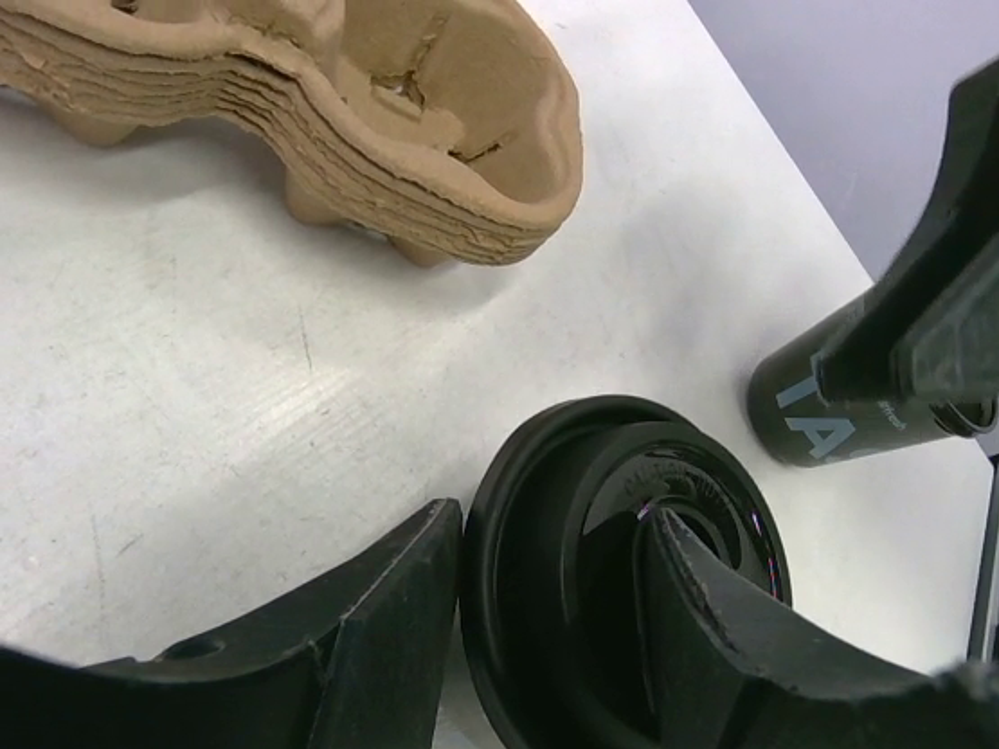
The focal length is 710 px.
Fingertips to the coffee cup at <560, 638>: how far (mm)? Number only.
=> 31
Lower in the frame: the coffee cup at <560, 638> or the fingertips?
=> the coffee cup at <560, 638>
